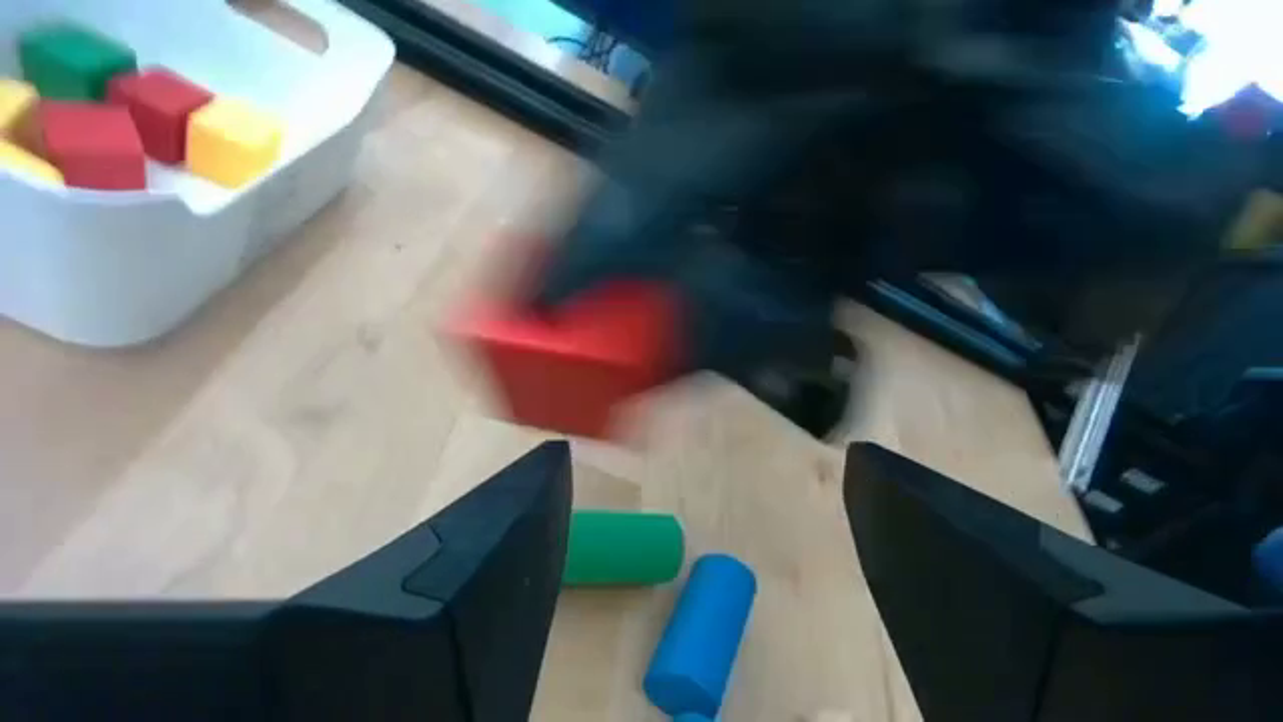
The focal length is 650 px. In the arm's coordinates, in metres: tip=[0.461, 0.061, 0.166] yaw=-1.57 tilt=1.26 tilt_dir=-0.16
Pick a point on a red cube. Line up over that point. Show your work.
Red cube: at (157, 93)
Spot straight below the gripper: below the image
Gap right in the image: about -0.206 m
Gap up in the image: about 0.233 m
Image right, in the arm's axes = (cos(yaw), sin(yaw)) = (cos(-1.57), sin(-1.57)) = (0.001, -1.000)
Image up, in the arm's axes = (-sin(yaw), cos(yaw)) = (1.000, 0.001)
Move = gap right * image right + gap up * image up = -0.206 * (0.001, -1.000) + 0.233 * (1.000, 0.001) = (0.233, 0.206) m
New position = tip + move = (0.461, 0.061) + (0.233, 0.206) = (0.694, 0.267) m
Distance to move = sqrt(0.233^2 + 0.206^2) = 0.311 m
Lined up to begin with (within 0.02 m)? 0.311 >= 0.02, so no
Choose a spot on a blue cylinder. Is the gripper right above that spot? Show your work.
Blue cylinder: at (692, 660)
Spot straight below the gripper: below the image
Gap right in the image: about 0.075 m
Gap up in the image: about 0.043 m
Image right, in the arm's axes = (cos(yaw), sin(yaw)) = (cos(-1.57), sin(-1.57)) = (0.001, -1.000)
Image up, in the arm's axes = (-sin(yaw), cos(yaw)) = (1.000, 0.001)
Move = gap right * image right + gap up * image up = 0.075 * (0.001, -1.000) + 0.043 * (1.000, 0.001) = (0.043, -0.075) m
New position = tip + move = (0.461, 0.061) + (0.043, -0.075) = (0.504, -0.014) m
Distance to move = sqrt(0.043^2 + (-0.075)^2) = 0.086 m
Lined up (within 0.02 m)? 0.086 >= 0.02, so no
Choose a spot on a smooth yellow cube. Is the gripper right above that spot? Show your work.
Smooth yellow cube: at (233, 131)
Spot straight below the gripper: below the image
Gap right in the image: about -0.171 m
Gap up in the image: about 0.228 m
Image right, in the arm's axes = (cos(yaw), sin(yaw)) = (cos(-1.57), sin(-1.57)) = (0.001, -1.000)
Image up, in the arm's axes = (-sin(yaw), cos(yaw)) = (1.000, 0.001)
Move = gap right * image right + gap up * image up = -0.171 * (0.001, -1.000) + 0.228 * (1.000, 0.001) = (0.228, 0.171) m
New position = tip + move = (0.461, 0.061) + (0.228, 0.171) = (0.689, 0.232) m
Distance to move = sqrt(0.228^2 + 0.171^2) = 0.285 m
Lined up (within 0.02 m)? 0.285 >= 0.02, so no
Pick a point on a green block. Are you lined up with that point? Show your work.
Green block: at (73, 59)
Spot straight below the gripper: below the image
Gap right in the image: about -0.236 m
Gap up in the image: about 0.229 m
Image right, in the arm's axes = (cos(yaw), sin(yaw)) = (cos(-1.57), sin(-1.57)) = (0.001, -1.000)
Image up, in the arm's axes = (-sin(yaw), cos(yaw)) = (1.000, 0.001)
Move = gap right * image right + gap up * image up = -0.236 * (0.001, -1.000) + 0.229 * (1.000, 0.001) = (0.229, 0.236) m
New position = tip + move = (0.461, 0.061) + (0.229, 0.236) = (0.690, 0.297) m
Distance to move = sqrt(0.229^2 + 0.236^2) = 0.329 m
Lined up (within 0.02 m)? 0.329 >= 0.02, so no
